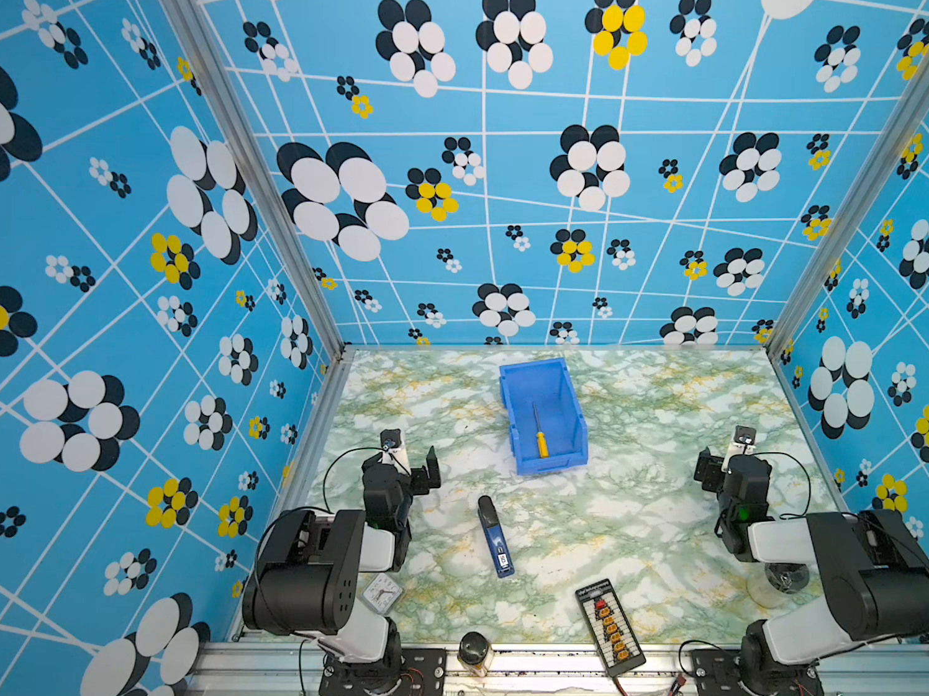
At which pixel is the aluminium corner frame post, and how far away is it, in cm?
(185, 13), 69.0 cm
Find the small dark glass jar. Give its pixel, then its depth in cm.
(474, 650), 67.8 cm
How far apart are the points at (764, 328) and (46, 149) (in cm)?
137.1
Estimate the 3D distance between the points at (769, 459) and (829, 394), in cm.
21.6
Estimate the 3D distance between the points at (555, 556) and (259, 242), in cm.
86.6
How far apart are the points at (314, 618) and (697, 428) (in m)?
0.877
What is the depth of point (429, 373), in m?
1.170
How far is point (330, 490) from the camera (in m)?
0.964
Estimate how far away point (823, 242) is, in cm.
101.1
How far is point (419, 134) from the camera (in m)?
0.849
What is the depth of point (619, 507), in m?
0.942
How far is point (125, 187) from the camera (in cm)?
62.1
